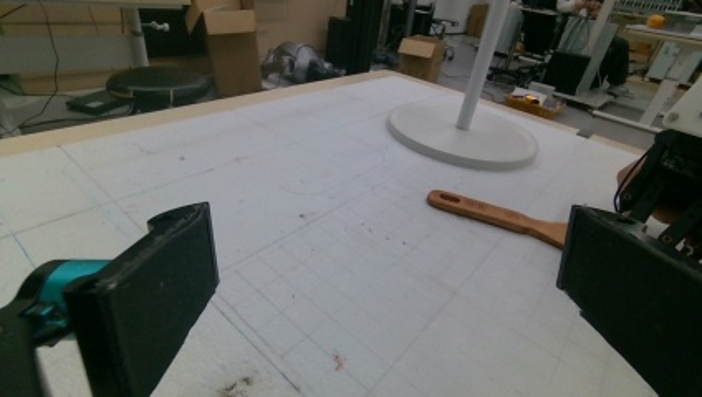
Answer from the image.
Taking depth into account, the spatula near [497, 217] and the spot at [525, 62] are 381.6 cm apart.
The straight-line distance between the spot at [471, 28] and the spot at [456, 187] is 447.0 cm.
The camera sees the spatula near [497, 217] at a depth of 33.0 cm.
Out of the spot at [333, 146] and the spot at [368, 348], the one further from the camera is the spot at [333, 146].
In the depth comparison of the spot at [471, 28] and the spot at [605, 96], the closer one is the spot at [605, 96].
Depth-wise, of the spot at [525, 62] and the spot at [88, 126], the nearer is the spot at [88, 126].
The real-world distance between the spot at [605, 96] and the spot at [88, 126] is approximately 420.5 cm.
